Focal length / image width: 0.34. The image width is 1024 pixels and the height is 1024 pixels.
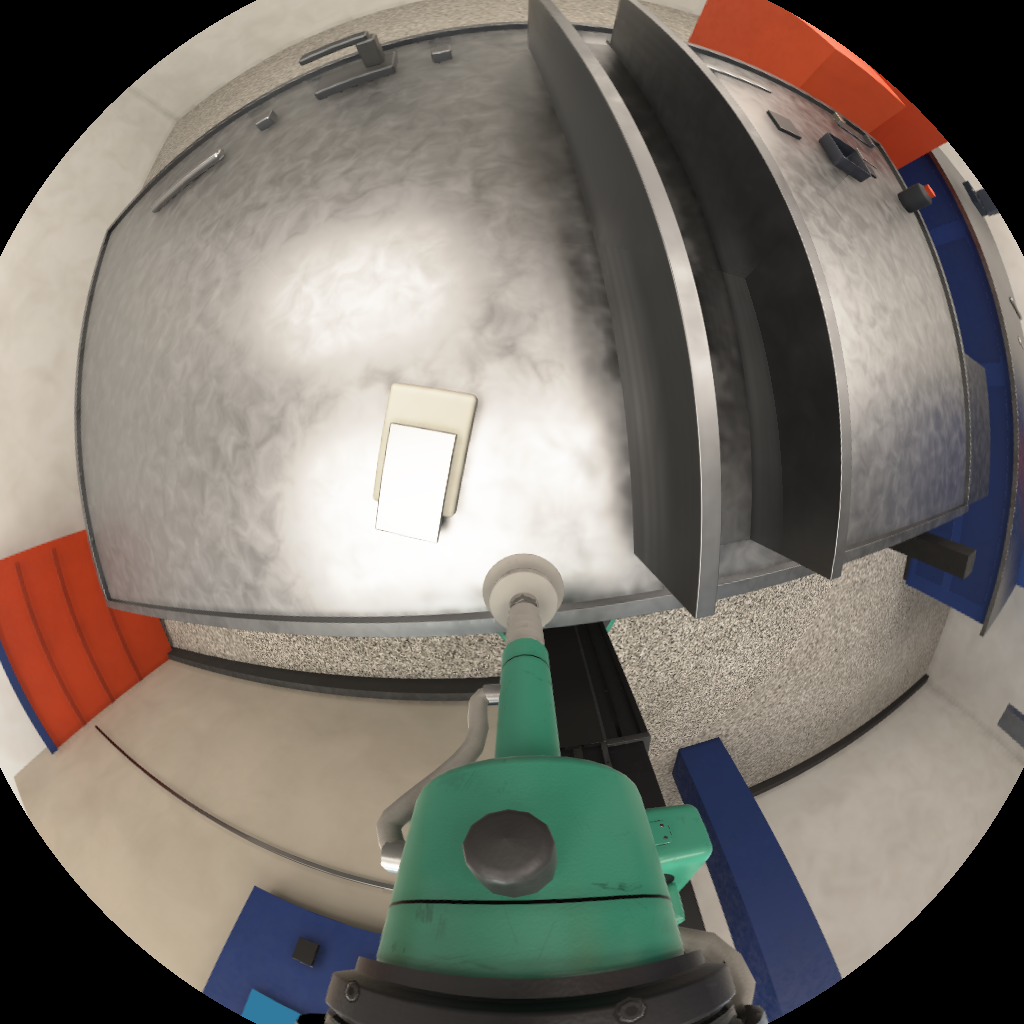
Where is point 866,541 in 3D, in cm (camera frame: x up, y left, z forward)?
(-6.8, -82.3, 49.5)

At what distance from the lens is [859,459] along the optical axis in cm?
47.1

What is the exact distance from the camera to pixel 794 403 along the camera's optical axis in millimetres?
336

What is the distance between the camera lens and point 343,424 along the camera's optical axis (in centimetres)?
49.4

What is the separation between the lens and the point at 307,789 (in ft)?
2.82

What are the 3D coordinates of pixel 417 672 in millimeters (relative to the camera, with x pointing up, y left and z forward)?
(-805, 474, 1559)

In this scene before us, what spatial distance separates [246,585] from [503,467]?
0.59 meters

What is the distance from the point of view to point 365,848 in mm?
652

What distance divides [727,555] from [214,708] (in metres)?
2.41

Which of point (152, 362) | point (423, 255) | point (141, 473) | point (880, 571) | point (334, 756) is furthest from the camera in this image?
point (880, 571)

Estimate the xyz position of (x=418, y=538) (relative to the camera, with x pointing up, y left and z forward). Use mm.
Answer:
(-38, 136, 488)

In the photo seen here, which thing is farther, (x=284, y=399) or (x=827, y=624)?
(x=827, y=624)

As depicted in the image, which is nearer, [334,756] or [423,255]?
[423,255]

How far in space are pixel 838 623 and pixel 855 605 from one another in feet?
0.65

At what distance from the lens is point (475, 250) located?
0.43 meters

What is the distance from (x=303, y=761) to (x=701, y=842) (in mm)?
1525

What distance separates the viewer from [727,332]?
16.72 inches

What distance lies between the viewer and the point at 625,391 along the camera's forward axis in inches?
18.03

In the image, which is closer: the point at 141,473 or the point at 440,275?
the point at 440,275

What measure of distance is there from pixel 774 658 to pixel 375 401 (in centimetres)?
231.3

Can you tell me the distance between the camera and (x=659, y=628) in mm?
1475

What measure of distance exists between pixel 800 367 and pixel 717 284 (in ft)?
0.71

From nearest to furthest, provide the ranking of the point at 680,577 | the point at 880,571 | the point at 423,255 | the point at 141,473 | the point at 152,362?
the point at 680,577 → the point at 423,255 → the point at 152,362 → the point at 141,473 → the point at 880,571
